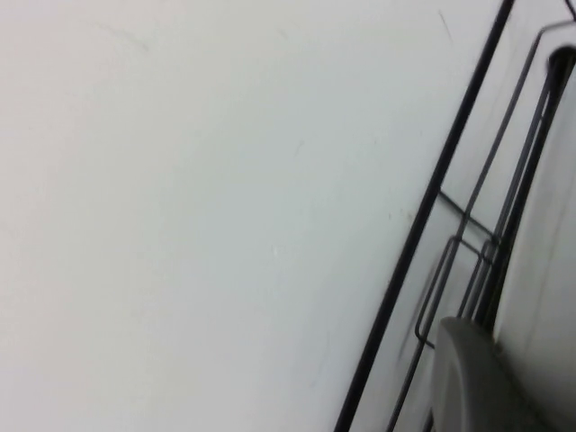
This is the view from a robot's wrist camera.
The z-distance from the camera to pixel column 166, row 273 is 30.3 centimetres.
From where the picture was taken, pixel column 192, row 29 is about 29.9 centimetres away.
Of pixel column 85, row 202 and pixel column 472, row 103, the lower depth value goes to pixel column 85, row 202.
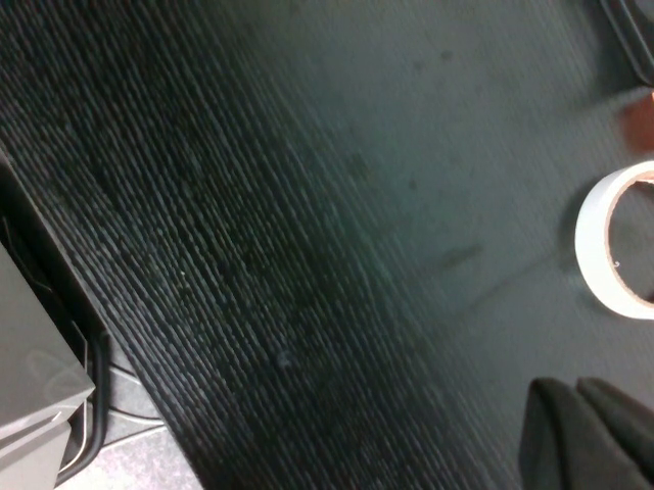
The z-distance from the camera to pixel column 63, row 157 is 29.3 centimetres.
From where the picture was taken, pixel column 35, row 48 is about 28.9 centimetres away.
